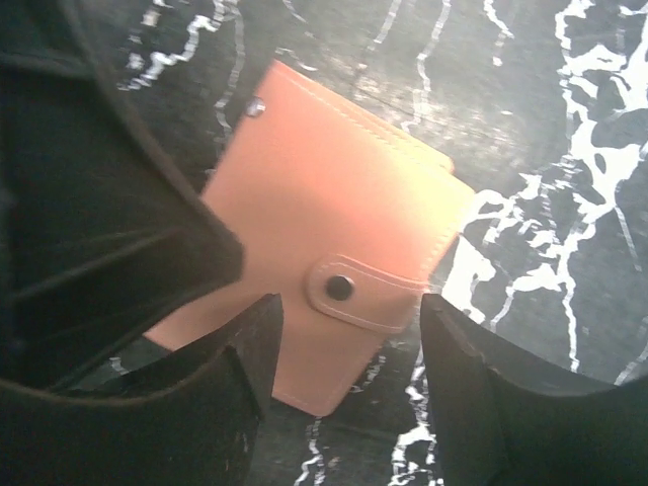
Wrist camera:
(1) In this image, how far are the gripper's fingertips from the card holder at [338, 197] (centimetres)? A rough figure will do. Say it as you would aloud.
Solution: Four centimetres
